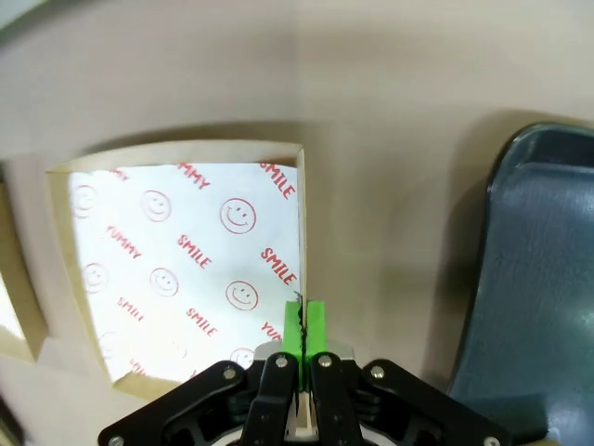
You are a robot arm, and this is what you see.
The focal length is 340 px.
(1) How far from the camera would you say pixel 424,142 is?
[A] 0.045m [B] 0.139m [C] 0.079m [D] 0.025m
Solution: [B]
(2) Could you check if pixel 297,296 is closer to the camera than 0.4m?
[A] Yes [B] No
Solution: [A]
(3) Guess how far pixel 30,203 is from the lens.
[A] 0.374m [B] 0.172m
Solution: [B]
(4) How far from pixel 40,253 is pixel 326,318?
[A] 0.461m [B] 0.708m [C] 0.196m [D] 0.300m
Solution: [C]
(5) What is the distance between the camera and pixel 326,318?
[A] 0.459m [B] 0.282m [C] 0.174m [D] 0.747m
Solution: [C]
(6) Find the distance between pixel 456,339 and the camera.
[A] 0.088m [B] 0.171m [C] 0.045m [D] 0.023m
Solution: [B]
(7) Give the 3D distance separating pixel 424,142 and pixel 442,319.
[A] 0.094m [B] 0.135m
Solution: [A]
